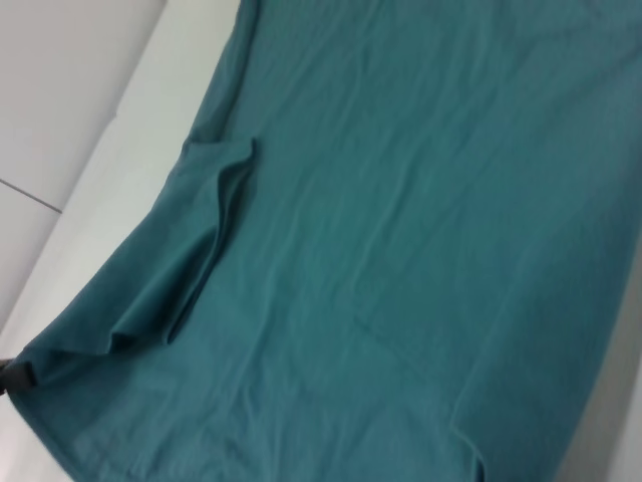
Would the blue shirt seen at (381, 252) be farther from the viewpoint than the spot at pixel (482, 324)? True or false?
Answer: true
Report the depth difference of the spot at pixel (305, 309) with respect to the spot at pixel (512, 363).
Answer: 117 mm
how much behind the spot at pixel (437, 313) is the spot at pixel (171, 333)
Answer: 183 mm
